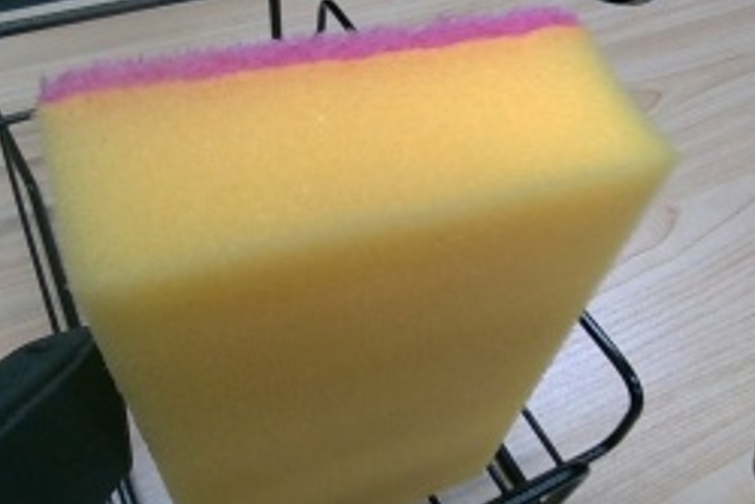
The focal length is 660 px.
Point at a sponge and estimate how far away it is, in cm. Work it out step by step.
Pixel: (348, 200)
Endpoints: (98, 338), (668, 148)
Apparent span = √((668 - 98)² + (338 - 148)²) = 601 px
Real span ≈ 6.7 cm
Distance from the camera = focal length × real span / apparent span = 660 × 6.7 / 601 = 7.4 cm
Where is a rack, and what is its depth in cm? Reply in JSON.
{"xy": [523, 496], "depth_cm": 15.1}
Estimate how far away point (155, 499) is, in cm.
19.0
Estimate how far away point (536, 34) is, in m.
0.08
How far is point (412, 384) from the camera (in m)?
0.10
